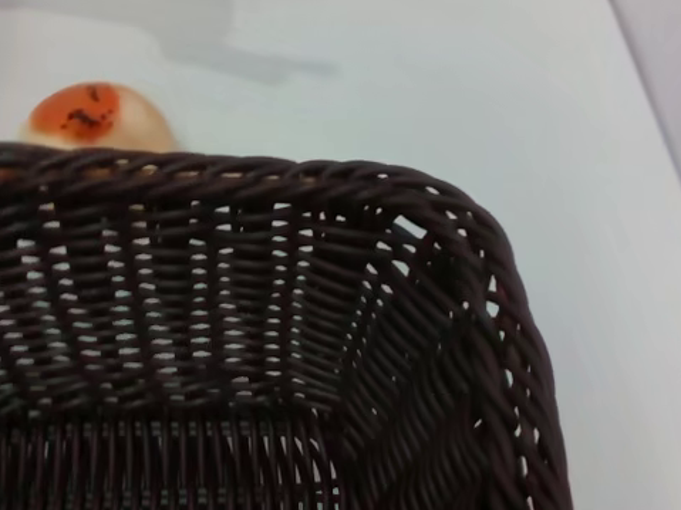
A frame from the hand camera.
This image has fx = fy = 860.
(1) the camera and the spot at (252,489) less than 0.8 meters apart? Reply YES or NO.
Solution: YES.
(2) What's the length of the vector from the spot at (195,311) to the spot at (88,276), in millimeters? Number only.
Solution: 41
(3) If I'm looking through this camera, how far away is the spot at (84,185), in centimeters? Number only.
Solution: 25.7
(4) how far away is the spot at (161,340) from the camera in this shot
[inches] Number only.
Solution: 12.4
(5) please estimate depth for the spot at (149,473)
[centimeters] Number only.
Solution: 32.6
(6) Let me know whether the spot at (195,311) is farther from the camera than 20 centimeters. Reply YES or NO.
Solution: YES.
